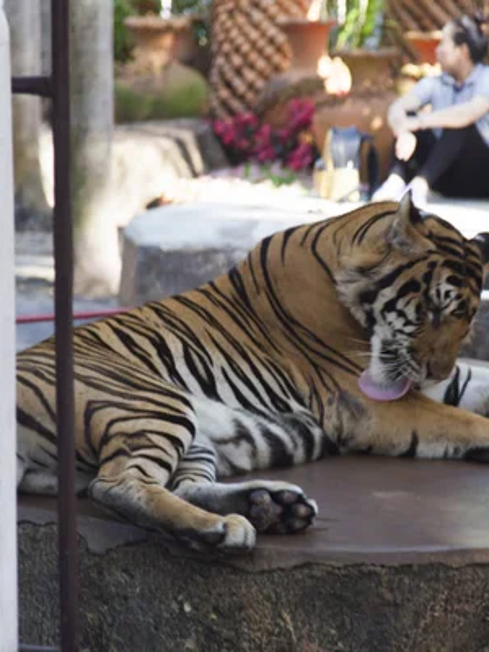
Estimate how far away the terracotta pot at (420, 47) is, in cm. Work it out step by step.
Edges: (404, 36), (440, 36)
True span ~ 32.7 cm
Span in pixels = 440 - 404 = 36 px
Focal length ~ 2730 px
Distance from the camera = focal length * true span / span in pixels = 2730 * 32.7 / 36 = 2479.8 cm
